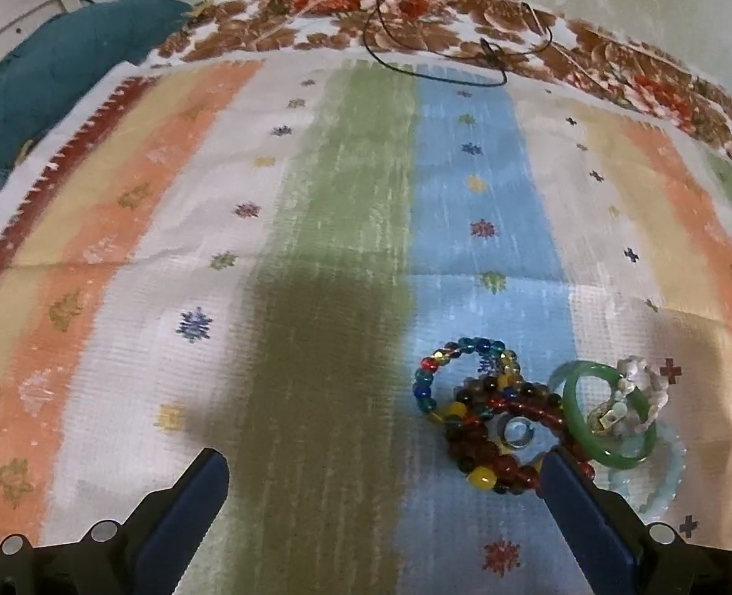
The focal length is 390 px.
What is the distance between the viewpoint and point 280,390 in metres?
0.206

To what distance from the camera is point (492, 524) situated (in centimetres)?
16.6

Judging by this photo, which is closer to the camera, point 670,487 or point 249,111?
point 670,487

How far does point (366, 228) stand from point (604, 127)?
0.407m

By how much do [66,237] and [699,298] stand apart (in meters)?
0.595

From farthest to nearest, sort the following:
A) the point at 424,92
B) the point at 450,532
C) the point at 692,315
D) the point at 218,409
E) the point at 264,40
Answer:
1. the point at 264,40
2. the point at 424,92
3. the point at 692,315
4. the point at 218,409
5. the point at 450,532

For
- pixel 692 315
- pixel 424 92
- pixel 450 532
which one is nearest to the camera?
pixel 450 532

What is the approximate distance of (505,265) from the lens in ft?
0.872

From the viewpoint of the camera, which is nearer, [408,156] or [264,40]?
[408,156]

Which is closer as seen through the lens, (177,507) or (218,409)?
(177,507)

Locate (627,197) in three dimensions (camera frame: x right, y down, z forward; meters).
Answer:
(0.272, -0.115, 0.330)

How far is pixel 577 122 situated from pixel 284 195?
393 millimetres

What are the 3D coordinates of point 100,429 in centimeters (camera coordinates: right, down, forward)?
(-16.4, 7.4, 18.3)

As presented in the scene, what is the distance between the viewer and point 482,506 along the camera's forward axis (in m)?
0.171

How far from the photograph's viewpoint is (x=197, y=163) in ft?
1.095

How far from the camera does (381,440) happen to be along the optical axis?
0.631ft

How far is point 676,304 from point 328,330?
28.8 centimetres

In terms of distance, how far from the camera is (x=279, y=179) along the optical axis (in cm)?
31.5

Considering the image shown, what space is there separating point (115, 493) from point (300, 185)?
0.263 meters

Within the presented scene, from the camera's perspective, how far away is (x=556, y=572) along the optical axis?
0.481 ft

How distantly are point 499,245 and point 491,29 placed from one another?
569 millimetres

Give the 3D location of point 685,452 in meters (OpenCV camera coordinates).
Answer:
(0.218, 0.098, 0.178)

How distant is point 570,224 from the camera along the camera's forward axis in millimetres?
296
